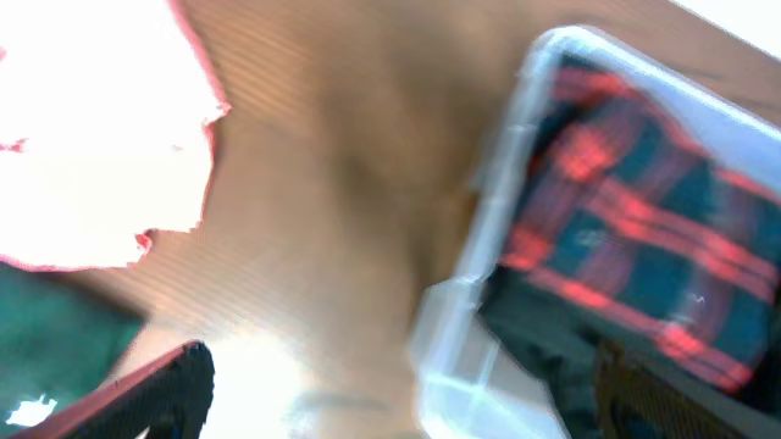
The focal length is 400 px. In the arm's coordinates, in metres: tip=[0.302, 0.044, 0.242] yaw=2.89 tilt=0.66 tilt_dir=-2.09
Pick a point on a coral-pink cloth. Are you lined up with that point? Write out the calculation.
Coral-pink cloth: at (112, 99)
Going straight down, the gripper lands at: (332, 309)
Gap right in the picture ≈ -0.170 m
Gap up in the picture ≈ 0.155 m
Picture right, in the arm's axes = (cos(yaw), sin(yaw)) = (cos(2.89), sin(2.89)) = (-0.969, 0.249)
Picture up, in the arm's axes = (-sin(yaw), cos(yaw)) = (-0.249, -0.969)
Move = gap right × picture right + gap up × picture up = -0.170 × (-0.969, 0.249) + 0.155 × (-0.249, -0.969) = (0.126, -0.193) m
Target = tip + move = (0.302, 0.044) + (0.126, -0.193) = (0.428, -0.149) m
Length of the move = √(0.126² + (-0.193)²) = 0.230 m
Lined up (within 0.02 m)? 0.230 ≥ 0.02, so no
